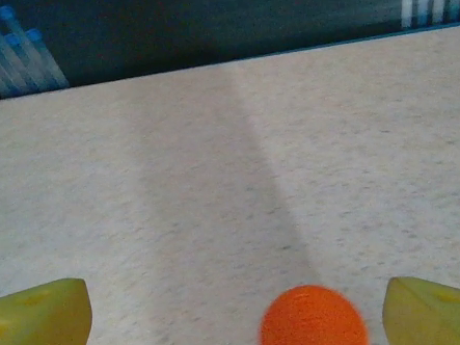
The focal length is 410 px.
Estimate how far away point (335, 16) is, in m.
0.516
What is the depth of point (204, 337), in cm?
30.8
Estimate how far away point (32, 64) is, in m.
0.616
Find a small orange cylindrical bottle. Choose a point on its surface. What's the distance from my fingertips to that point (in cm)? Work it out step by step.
Where the fingertips would meet: pixel (236, 298), depth: about 9.3 cm
Small orange cylindrical bottle: pixel (315, 339), depth: about 18.4 cm
Ahead = object depth - fingertip depth = 18.4 - 9.3 = 9.1 cm
Right of the fingertips: about 3.7 cm
Down from the fingertips: about 5.3 cm
Total distance = sqrt(ahead^2 + right^2 + down^2) = sqrt(9.1^2 + 3.7^2 + 5.3^2) = 11.2 cm
